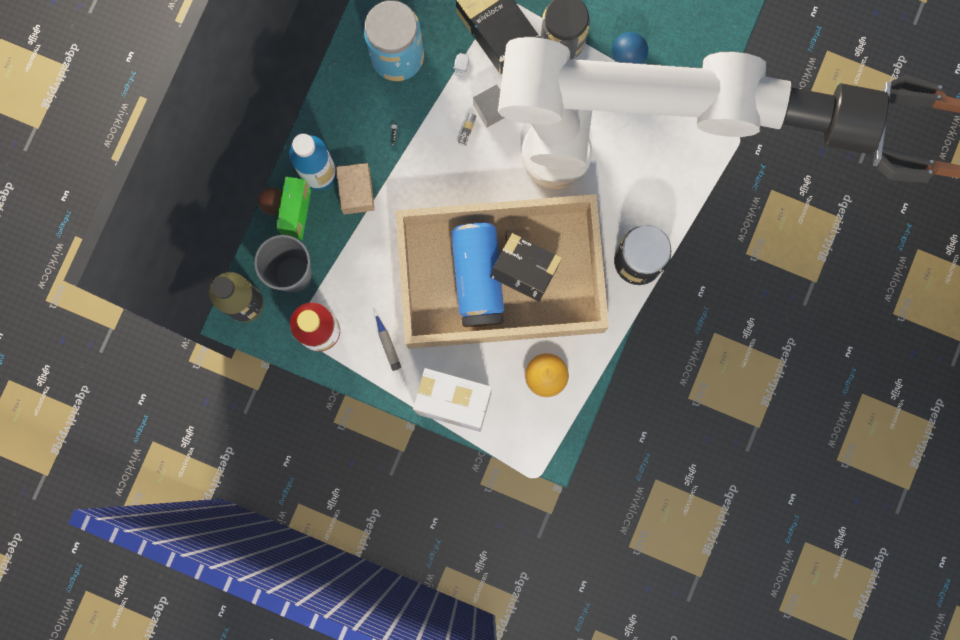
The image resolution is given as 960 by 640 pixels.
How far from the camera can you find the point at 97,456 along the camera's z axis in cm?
277.1

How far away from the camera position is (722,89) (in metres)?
1.67

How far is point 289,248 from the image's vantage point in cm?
195.2

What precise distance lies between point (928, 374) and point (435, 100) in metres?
1.35

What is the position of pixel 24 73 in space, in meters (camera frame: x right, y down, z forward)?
(-1.004, -0.544, 2.873)

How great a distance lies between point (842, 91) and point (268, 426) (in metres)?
1.53

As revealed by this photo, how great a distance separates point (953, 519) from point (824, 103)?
55.04 inches

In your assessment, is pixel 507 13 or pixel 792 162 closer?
pixel 507 13

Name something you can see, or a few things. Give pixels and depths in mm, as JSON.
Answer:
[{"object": "jar", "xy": [566, 24], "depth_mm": 1936}, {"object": "box", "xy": [293, 207], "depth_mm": 1943}]

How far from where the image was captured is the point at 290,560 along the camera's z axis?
2.20 meters

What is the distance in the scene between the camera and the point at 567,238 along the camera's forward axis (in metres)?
2.00

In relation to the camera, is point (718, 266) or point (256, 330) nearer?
point (256, 330)

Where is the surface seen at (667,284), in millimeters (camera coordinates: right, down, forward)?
(404, -77, 2810)

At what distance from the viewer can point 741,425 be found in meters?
2.77

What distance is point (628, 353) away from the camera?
2793mm

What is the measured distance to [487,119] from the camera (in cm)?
198.5

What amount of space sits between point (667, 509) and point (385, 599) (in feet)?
2.54
